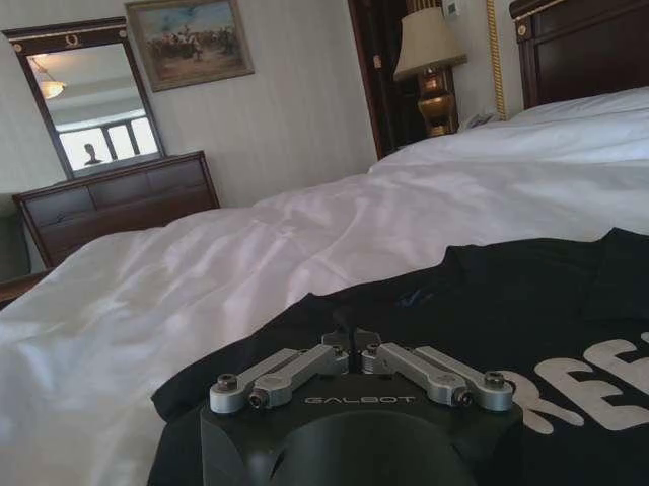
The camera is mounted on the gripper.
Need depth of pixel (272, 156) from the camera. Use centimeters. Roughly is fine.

Approximately 339 cm

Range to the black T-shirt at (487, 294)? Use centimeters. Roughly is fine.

Approximately 35 cm

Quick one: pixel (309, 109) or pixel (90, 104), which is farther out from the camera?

Pixel (309, 109)

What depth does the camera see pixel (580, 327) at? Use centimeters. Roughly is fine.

Approximately 28 cm

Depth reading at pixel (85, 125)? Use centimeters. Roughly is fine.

Approximately 280 cm

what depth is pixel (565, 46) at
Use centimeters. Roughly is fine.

Approximately 179 cm

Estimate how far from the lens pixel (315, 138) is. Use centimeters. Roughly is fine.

Approximately 350 cm

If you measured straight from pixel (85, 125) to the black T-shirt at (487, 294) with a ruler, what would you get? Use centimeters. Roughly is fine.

Approximately 321 cm

